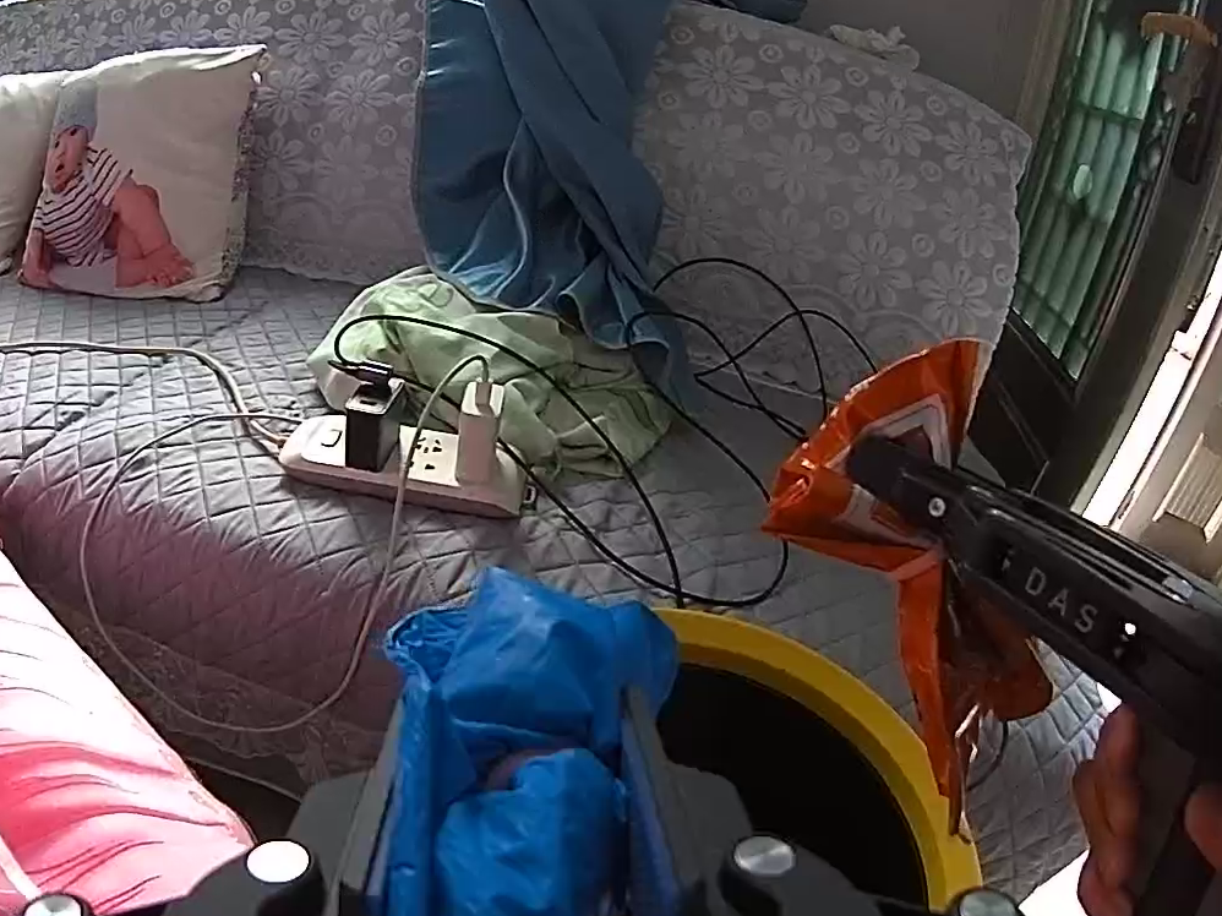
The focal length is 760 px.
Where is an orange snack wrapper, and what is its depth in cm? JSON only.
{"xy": [967, 659], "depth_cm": 19.3}
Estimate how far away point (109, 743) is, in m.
0.299
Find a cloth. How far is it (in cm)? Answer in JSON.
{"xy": [552, 437], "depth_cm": 64.5}
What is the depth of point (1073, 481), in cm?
86.3
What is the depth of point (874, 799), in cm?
34.1
